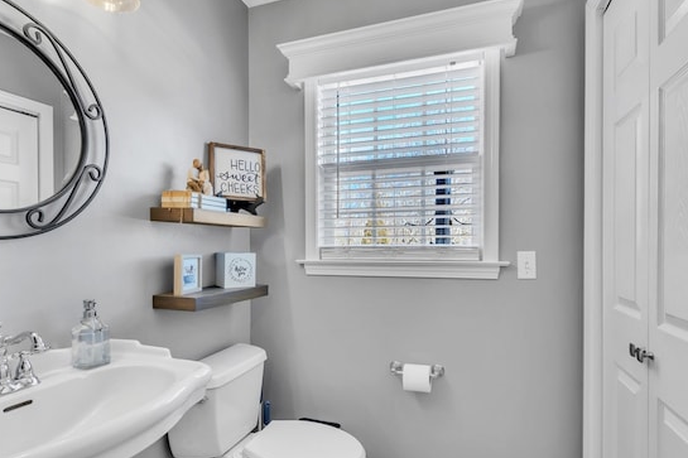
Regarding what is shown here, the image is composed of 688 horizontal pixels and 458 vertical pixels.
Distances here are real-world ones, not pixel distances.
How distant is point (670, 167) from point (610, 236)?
0.46 m

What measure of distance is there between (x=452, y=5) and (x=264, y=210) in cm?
127

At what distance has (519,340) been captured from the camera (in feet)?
5.39

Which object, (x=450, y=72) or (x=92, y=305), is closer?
(x=92, y=305)

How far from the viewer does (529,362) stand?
5.34 ft

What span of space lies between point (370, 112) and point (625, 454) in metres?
1.62

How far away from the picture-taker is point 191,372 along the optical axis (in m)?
1.09

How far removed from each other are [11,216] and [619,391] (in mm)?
1916

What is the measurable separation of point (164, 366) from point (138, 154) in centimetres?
78

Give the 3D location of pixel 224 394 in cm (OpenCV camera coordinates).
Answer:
(-46, 64, 151)

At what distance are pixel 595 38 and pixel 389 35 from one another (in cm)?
80

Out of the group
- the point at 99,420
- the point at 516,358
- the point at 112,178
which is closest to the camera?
the point at 99,420

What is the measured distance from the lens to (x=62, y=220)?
119 cm

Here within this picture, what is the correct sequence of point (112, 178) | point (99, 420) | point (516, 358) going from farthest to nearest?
point (516, 358) > point (112, 178) > point (99, 420)

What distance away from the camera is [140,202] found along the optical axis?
147 cm

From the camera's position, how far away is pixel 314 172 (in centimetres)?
197

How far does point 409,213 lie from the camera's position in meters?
1.82

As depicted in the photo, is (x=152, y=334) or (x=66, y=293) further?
(x=152, y=334)

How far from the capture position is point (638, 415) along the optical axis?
3.74 feet

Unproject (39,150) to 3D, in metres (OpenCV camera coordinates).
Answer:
(-0.87, -0.22, 1.15)

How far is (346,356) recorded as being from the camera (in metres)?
1.89

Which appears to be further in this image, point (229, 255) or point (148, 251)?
point (229, 255)

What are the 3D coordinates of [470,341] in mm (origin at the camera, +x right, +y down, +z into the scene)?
(546, 488, 1705)
